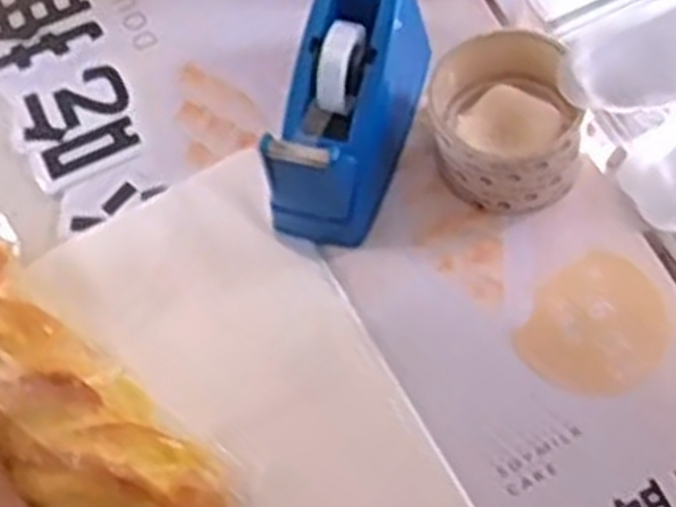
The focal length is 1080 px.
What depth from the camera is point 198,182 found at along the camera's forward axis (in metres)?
0.611

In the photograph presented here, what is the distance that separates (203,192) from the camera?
1.997 feet

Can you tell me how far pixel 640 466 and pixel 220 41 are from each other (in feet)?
1.150

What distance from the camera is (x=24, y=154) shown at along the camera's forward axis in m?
0.639

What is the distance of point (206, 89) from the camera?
0.649 meters

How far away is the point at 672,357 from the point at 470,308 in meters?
0.106

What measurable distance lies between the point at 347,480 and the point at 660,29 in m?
0.252

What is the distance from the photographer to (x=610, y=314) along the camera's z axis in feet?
1.769

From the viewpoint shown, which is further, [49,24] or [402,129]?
[49,24]

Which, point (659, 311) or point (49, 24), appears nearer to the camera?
point (659, 311)

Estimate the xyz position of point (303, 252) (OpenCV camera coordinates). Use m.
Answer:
(-0.018, 0.000, 0.583)

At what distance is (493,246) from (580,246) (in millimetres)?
47

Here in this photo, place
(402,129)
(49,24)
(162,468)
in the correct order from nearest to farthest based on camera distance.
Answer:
(162,468) → (402,129) → (49,24)

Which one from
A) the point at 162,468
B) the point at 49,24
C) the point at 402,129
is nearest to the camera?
the point at 162,468

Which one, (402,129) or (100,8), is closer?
(402,129)

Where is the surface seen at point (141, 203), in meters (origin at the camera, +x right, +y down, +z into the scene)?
(-0.107, -0.027, 0.617)

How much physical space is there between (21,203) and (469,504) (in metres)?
0.299

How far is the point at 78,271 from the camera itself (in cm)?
60.0

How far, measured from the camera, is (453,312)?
0.554m

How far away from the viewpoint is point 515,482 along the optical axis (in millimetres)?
510

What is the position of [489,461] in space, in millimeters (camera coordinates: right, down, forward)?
(74, 101, 517)

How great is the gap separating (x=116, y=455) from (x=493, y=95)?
0.263 m

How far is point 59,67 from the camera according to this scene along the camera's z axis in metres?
0.668
